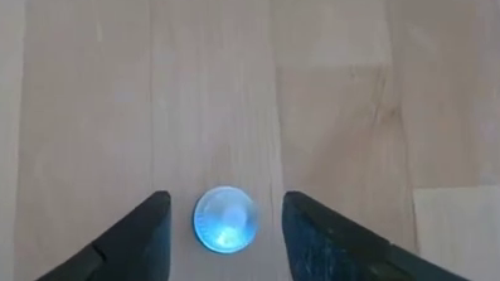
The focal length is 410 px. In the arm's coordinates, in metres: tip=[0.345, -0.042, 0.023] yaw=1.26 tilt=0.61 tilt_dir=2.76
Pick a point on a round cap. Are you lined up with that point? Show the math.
Round cap: pixel (227, 219)
Spot straight below the gripper: (222, 222)
Gap right in the image ≈ 0.002 m
Gap up in the image ≈ 0.001 m
Image right, in the arm's axes = (cos(yaw), sin(yaw)) = (cos(1.26), sin(1.26)) = (0.306, 0.952)
Image up, in the arm's axes = (-sin(yaw), cos(yaw)) = (-0.952, 0.306)
Move = gap right · image right + gap up · image up = 0.002 · (0.306, 0.952) + 0.001 · (-0.952, 0.306) = (0.000, 0.002) m
Goal = tip + move = (0.345, -0.042) + (0.000, 0.002) = (0.345, -0.040) m
Distance to move = √(0.000² + 0.002²) = 0.002 m
Lined up (within 0.02 m)? 0.002 < 0.02, so yes
